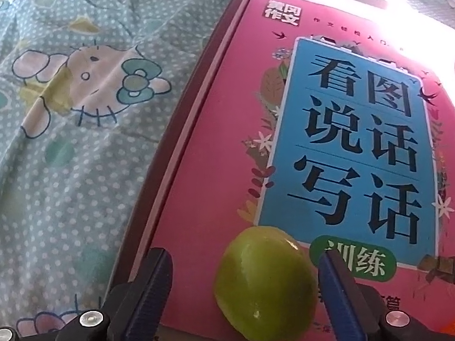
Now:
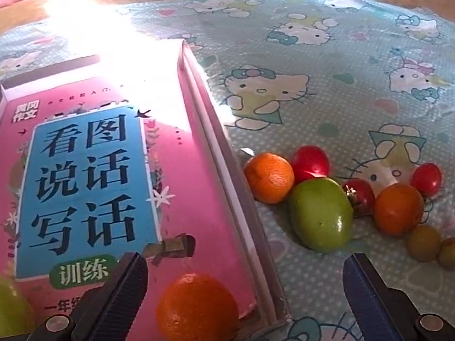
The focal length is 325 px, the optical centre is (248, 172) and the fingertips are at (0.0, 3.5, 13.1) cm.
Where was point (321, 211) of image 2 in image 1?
out of view
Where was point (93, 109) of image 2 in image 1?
[371, 58]
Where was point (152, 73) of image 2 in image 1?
[430, 53]
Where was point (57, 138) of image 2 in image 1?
[330, 68]
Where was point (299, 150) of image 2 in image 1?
out of view
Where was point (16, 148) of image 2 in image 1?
[270, 50]
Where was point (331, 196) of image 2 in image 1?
out of view
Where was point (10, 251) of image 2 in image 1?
[254, 187]
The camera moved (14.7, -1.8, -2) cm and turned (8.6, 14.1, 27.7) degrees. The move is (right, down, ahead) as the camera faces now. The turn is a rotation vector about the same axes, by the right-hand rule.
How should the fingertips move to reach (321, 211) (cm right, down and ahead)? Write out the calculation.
Same point in image 1: out of view, so can't triangulate
Estimated depth ≈ 20.7 cm
Right of the camera ≈ 4.8 cm
Down from the camera ≈ 2.6 cm
From the fingertips = (right, down, depth) - fingertips = (4.8, 2.6, 20.7) - (0.0, 3.5, 13.1) = (4.8, -0.9, 7.6) cm
Would closing now pinch that exact spot? no
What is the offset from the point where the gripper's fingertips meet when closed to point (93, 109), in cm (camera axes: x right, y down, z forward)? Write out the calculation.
Same point in image 1: (371, 58)
Lens distortion: too large to triangulate
Estimated depth ≈ 29.0 cm
Right of the camera ≈ -15.3 cm
Down from the camera ≈ -6.2 cm
From the fingertips = (right, down, depth) - fingertips = (-15.3, -6.2, 29.0) - (0.0, 3.5, 13.1) = (-15.3, -9.7, 15.9) cm
Would closing now pinch that exact spot? no
